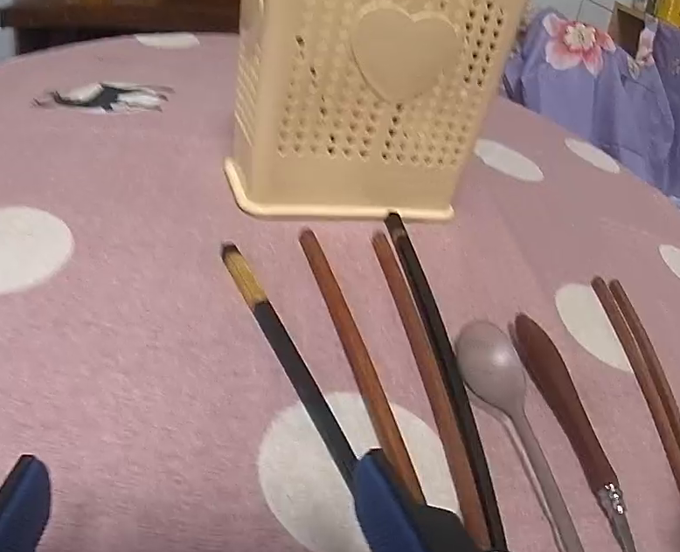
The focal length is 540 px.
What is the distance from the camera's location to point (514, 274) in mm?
300

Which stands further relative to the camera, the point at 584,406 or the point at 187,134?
the point at 187,134

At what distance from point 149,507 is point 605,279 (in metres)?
0.31

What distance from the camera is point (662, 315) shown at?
318mm

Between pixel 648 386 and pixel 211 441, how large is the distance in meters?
0.23

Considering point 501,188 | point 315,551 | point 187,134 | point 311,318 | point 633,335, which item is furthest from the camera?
point 501,188

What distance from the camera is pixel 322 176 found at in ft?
0.92

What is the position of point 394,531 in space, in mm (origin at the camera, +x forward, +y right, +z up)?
(92, 12, -46)

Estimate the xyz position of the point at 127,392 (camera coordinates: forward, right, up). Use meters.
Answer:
(0.174, -0.074, -0.041)

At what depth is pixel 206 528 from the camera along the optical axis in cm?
14.3

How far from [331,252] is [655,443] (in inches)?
7.59

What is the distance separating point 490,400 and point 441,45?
167mm

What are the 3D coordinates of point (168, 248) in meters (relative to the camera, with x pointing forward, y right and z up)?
(0.243, -0.080, 0.014)

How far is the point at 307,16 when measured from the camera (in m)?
0.22

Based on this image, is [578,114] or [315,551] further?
[578,114]

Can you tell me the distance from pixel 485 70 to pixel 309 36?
0.10m

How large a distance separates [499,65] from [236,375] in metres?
0.21

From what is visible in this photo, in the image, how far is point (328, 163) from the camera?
27.7 cm

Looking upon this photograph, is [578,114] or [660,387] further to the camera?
[578,114]

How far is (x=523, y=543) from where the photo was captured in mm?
166

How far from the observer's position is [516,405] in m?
0.21

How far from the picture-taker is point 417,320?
0.782 ft

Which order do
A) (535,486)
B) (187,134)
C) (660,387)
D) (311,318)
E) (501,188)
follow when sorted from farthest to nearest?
(501,188) > (187,134) > (660,387) > (311,318) > (535,486)
